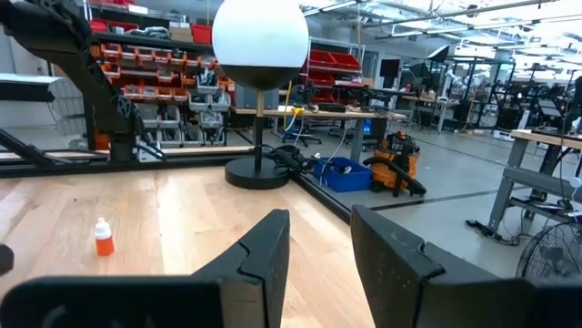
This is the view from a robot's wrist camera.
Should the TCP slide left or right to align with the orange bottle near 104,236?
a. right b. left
b
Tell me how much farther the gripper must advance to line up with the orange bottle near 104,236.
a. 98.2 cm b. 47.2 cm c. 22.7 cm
c
